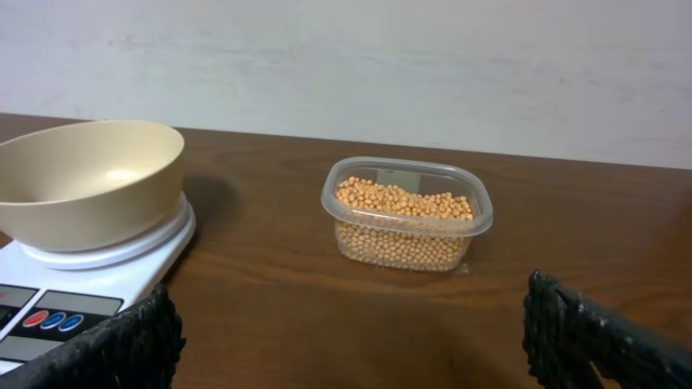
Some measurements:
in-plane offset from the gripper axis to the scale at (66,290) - left: 22.3 centimetres; down: 11.6 centimetres
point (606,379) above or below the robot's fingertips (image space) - below
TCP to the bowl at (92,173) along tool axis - 27.3 centimetres
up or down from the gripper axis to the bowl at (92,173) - down
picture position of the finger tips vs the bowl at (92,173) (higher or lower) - lower
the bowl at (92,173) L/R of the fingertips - left
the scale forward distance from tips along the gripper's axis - 14.8 centimetres
